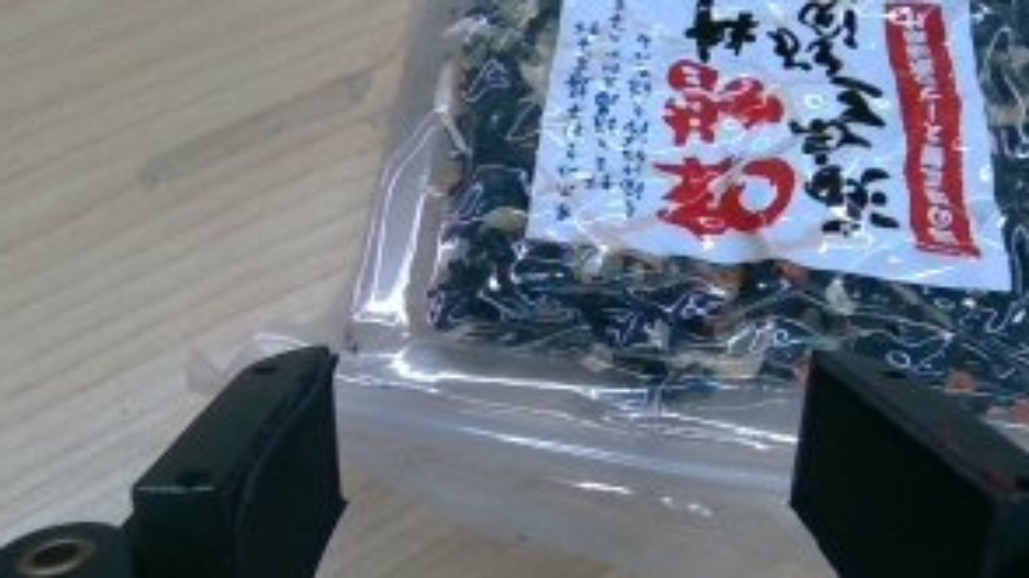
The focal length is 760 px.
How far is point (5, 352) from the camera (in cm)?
15.8
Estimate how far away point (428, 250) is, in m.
0.17
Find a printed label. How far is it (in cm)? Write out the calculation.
Pixel: (768, 110)
Endpoints: (551, 74), (986, 120)
Apparent size = √((986 − 551)² + (120 − 74)²) = 437 px
True size ≈ 9.9 cm
Depth = focal length × true size / apparent size = 760 × 9.9 / 437 = 17.2 cm
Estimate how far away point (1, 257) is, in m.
0.17
